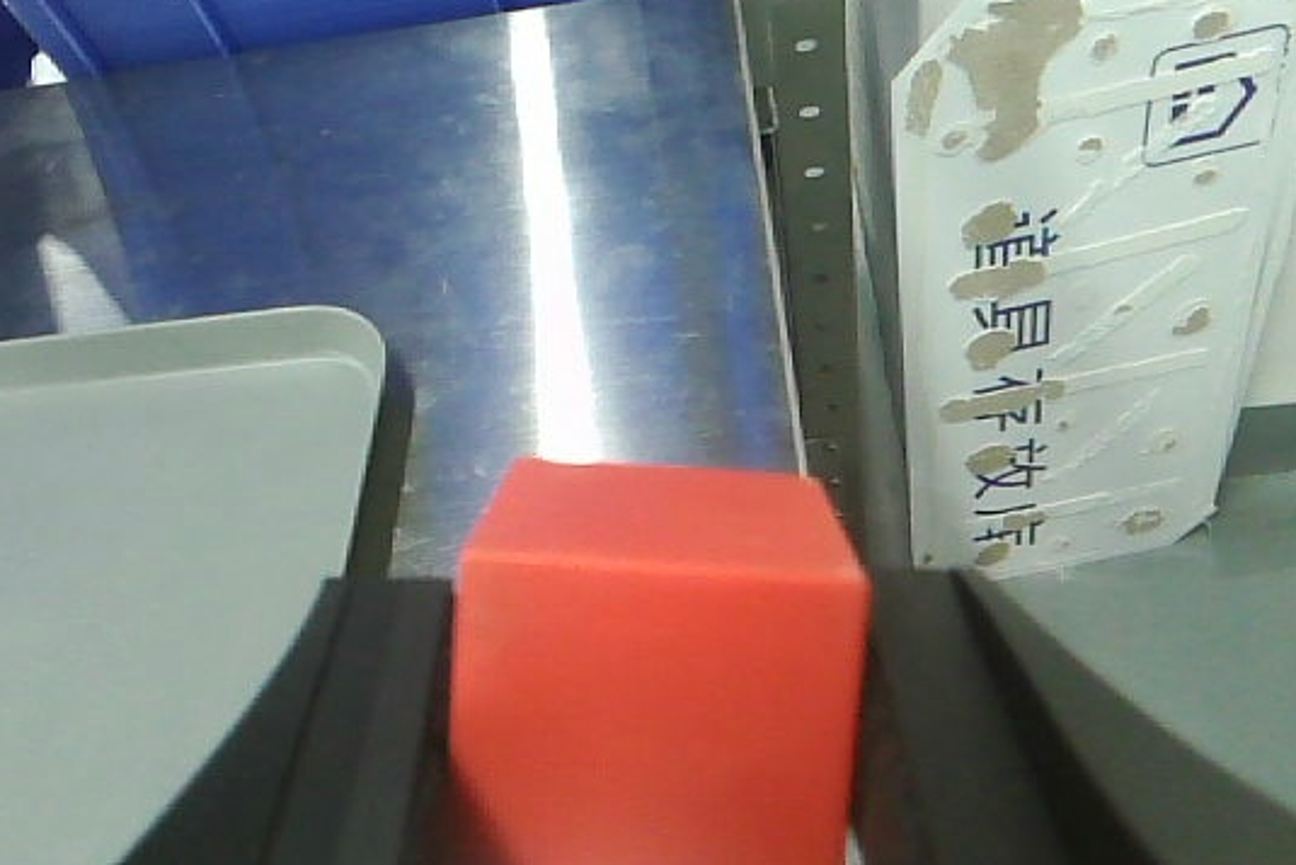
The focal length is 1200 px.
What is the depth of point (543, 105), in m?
0.494
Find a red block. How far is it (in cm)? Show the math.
Location: (662, 619)
Edges: (453, 688), (856, 718)
Size in pixels = √((856 - 453)² + (718 - 688)²) = 404 px
Physical size ≈ 3.3 cm
Distance = focal length · physical size / size in pixels = 1200 · 3.3 / 404 = 9.8 cm
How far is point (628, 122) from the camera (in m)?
0.475
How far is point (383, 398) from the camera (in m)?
0.391
